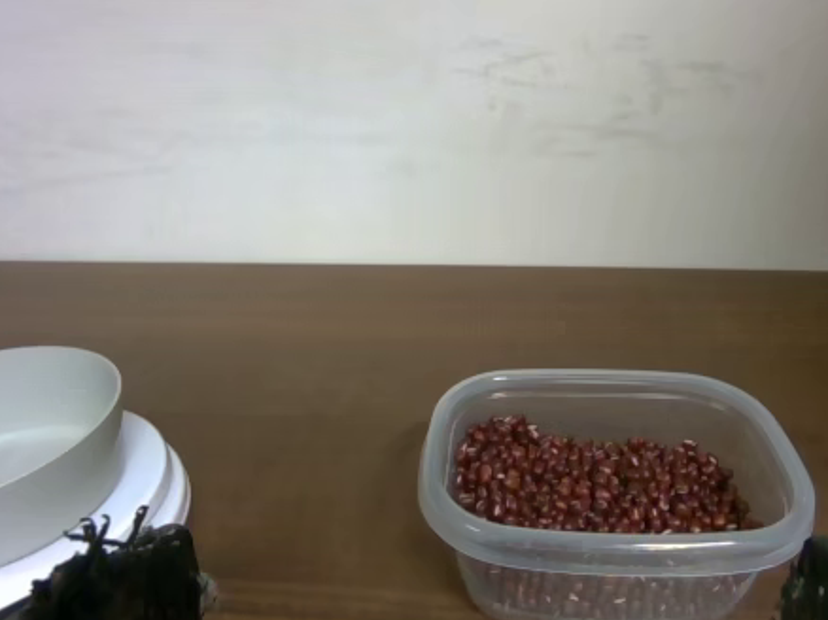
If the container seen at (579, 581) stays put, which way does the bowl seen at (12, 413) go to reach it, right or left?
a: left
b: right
b
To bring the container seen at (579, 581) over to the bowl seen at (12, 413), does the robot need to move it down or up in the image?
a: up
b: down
a
